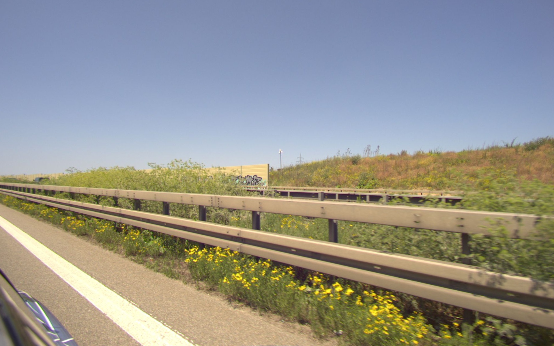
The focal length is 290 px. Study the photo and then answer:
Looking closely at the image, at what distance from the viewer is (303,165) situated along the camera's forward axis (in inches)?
1641

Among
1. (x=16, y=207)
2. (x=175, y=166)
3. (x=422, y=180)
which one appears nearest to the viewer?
(x=175, y=166)

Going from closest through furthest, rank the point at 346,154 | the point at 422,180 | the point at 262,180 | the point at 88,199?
1. the point at 262,180
2. the point at 88,199
3. the point at 422,180
4. the point at 346,154

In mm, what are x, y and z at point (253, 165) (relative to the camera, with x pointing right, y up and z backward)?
(-2534, 877, -38461)

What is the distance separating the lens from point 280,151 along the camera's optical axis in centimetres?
5967

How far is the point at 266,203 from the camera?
7.68 m

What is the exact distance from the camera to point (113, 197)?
809 centimetres

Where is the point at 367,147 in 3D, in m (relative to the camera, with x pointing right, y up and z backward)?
(12.41, 3.09, -37.72)

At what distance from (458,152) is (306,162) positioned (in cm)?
1859

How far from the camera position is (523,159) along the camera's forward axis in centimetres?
2554

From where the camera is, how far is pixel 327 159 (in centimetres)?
4008

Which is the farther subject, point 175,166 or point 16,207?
point 16,207

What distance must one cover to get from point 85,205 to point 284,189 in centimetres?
559

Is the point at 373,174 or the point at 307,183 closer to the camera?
the point at 373,174

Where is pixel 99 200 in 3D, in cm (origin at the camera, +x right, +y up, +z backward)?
(-511, -82, -848)

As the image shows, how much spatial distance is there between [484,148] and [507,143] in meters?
1.95

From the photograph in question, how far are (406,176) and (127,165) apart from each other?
85.1 feet

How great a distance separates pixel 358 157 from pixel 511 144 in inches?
600

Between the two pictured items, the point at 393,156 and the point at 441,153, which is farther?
the point at 393,156

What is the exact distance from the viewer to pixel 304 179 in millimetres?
35560

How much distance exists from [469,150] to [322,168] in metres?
16.4

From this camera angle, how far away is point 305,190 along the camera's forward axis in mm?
6413

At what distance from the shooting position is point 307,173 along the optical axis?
120 ft
